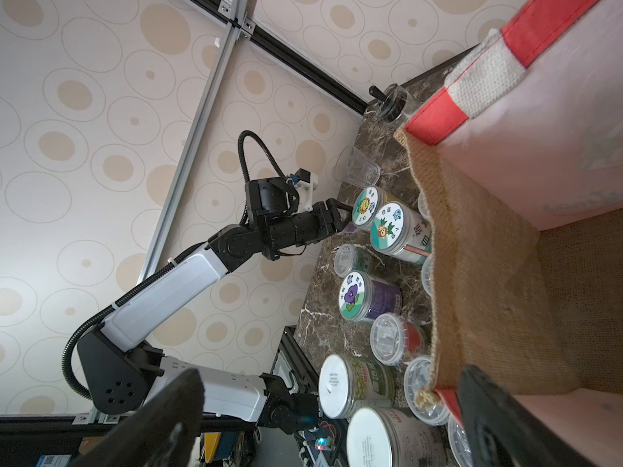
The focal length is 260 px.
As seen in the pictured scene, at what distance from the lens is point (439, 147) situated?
0.663ft

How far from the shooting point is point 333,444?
492 millimetres

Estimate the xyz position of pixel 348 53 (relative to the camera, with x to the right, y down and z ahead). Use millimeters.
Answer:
(102, -442, 678)

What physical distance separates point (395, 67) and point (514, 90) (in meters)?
0.592

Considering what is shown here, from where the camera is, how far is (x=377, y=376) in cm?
41.8

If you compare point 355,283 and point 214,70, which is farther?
point 214,70

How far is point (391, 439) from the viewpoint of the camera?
0.298 m

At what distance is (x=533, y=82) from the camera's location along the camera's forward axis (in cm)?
15.5

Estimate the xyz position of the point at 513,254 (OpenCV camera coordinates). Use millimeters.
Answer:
(207, 20, 251)

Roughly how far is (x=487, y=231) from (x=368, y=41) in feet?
1.893

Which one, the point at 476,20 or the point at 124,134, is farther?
the point at 124,134

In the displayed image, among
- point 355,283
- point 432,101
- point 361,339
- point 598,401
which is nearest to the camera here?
point 432,101

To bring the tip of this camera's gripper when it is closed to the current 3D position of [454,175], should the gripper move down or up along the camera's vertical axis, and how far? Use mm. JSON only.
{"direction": "up", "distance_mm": 93}

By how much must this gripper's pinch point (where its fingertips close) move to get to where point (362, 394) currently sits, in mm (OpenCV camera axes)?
(72, 177, 296)

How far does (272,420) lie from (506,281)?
1.568ft

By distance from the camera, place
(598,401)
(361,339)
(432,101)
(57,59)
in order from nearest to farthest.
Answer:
(432,101), (598,401), (361,339), (57,59)

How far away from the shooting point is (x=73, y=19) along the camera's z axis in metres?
0.597

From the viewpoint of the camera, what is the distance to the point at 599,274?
0.243 m

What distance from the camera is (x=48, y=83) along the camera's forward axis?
597mm

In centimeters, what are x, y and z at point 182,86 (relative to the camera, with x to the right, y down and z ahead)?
(-32.3, -34.9, 68.6)

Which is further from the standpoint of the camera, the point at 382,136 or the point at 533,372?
the point at 382,136

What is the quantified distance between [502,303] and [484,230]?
0.062 m

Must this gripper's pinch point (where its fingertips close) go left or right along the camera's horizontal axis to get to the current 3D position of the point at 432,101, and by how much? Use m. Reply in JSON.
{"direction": "right", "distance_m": 0.080}

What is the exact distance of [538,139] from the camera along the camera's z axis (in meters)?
0.187

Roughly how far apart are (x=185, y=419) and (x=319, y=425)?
565 millimetres

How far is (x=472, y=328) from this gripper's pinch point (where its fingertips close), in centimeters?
11.1

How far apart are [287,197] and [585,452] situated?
0.437 meters
